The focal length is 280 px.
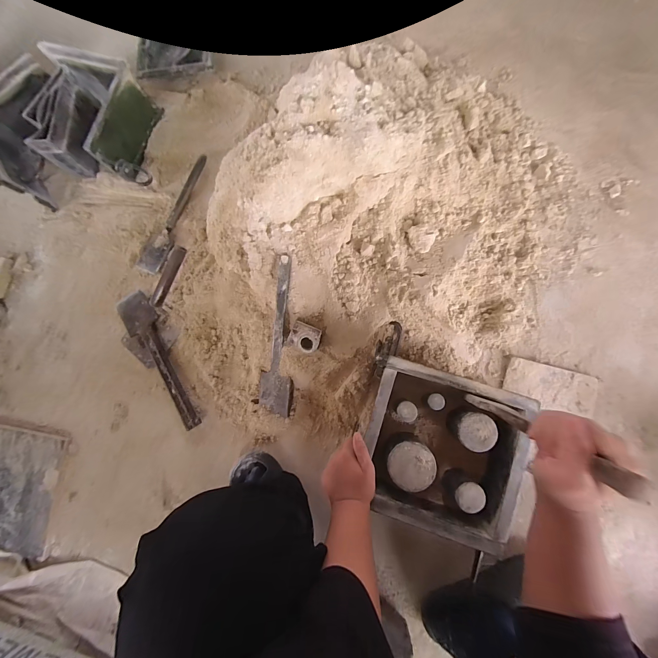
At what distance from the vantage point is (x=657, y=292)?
1.786 ft

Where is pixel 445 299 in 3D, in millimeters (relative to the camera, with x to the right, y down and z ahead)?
(227, -58, 546)

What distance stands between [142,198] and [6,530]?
77.8 centimetres

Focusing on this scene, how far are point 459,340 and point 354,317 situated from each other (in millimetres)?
215

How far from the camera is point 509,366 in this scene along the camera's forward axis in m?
0.560

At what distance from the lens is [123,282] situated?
65.9 centimetres

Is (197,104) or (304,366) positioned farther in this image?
(197,104)

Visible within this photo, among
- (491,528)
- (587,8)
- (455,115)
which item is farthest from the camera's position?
(587,8)

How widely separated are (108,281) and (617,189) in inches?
44.20

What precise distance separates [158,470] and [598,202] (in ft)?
3.547

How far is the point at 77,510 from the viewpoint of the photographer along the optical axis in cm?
59.8

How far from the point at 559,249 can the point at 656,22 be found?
0.569m

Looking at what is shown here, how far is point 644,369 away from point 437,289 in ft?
1.427

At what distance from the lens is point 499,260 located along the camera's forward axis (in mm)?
577

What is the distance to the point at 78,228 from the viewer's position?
2.242ft

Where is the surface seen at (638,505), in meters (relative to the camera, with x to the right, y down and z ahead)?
(0.569, 0.324, 0.516)

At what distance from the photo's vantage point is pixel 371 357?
54.2 centimetres

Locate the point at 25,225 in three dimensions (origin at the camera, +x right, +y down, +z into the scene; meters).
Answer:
(-0.771, -0.263, 0.715)

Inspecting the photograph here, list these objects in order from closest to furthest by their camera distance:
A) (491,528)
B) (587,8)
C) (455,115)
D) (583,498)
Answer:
(583,498) → (491,528) → (455,115) → (587,8)

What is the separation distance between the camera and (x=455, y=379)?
17.53 inches

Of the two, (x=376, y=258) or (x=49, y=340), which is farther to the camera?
(x=49, y=340)

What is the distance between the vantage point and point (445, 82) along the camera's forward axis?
21.26 inches

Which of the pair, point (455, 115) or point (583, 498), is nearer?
point (583, 498)
